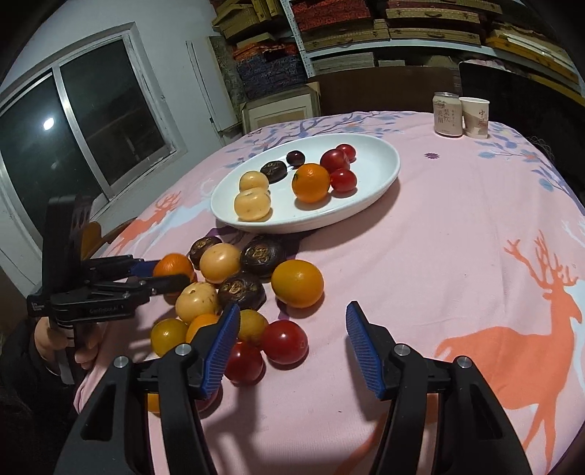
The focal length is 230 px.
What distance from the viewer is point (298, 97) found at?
120.7cm

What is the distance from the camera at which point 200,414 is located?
0.12m

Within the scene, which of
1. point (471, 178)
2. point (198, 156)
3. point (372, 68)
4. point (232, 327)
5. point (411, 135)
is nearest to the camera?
point (232, 327)

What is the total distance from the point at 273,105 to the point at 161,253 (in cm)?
143.6

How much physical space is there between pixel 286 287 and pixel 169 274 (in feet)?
0.41

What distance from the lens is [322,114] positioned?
4.095 feet

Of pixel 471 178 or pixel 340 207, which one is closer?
pixel 340 207

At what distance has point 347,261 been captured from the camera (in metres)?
0.19

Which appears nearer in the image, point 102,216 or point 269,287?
point 269,287

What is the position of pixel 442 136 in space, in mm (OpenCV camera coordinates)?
(302, -231, 345)

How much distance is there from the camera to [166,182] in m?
1.25

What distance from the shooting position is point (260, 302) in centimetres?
18.0

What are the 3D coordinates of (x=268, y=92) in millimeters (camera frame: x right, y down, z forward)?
(-197, -1186, 1402)

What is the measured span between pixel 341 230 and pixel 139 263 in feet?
0.74

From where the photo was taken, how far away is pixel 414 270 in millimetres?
161

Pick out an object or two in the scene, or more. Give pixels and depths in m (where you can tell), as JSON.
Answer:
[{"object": "paper cup", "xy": [474, 117]}, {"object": "drink can", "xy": [447, 113], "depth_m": 0.305}, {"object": "red tomato", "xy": [284, 342], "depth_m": 0.129}, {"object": "window", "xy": [73, 124]}]

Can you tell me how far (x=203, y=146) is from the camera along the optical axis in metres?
1.39
